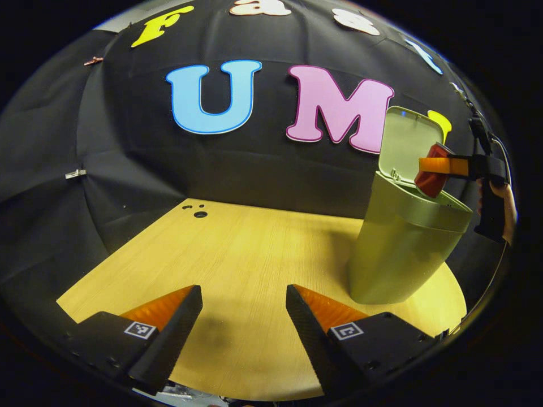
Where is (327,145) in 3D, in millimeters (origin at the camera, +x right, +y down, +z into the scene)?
(186, -211, 544)

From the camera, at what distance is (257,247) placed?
20.18 inches

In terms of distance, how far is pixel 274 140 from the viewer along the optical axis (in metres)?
0.555

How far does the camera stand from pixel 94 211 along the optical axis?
50.9 centimetres

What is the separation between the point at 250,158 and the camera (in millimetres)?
600

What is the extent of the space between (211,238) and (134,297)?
1.013ft

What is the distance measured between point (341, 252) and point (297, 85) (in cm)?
59.7

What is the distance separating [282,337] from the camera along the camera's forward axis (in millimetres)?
248

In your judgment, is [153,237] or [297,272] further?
[153,237]

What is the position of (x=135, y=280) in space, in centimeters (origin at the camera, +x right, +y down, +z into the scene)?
(-32.3, 21.6, 31.0)

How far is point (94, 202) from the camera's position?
50.5 centimetres

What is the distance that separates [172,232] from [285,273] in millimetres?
394

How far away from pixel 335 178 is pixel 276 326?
540 millimetres

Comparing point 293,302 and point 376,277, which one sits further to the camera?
point 376,277

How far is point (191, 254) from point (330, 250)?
41.3 centimetres

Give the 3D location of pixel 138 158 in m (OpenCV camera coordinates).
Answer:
(-0.568, -0.233, 0.609)

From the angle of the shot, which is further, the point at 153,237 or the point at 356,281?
the point at 153,237

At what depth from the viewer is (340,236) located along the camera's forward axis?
598mm

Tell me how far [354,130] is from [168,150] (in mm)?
676

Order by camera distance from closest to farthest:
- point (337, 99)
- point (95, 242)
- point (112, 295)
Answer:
1. point (112, 295)
2. point (337, 99)
3. point (95, 242)

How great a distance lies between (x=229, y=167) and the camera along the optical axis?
2.058ft

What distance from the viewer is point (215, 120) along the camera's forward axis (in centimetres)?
51.8

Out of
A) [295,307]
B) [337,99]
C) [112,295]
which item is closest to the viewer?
[295,307]
